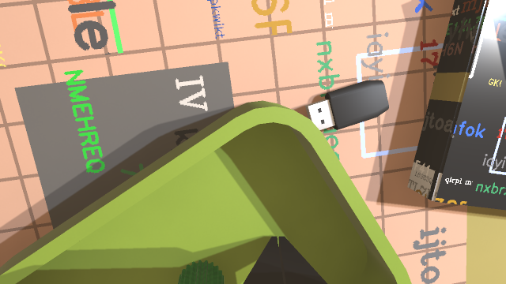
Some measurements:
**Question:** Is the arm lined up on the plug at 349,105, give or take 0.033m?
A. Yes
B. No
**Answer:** B

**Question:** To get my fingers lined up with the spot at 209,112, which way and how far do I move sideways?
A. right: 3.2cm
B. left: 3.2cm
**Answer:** B

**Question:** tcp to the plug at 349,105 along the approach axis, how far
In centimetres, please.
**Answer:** 0.7cm

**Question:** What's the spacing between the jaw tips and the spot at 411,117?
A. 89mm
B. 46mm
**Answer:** A

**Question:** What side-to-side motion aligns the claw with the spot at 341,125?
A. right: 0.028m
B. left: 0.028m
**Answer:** A

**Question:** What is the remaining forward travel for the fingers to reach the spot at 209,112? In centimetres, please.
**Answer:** 0.8cm

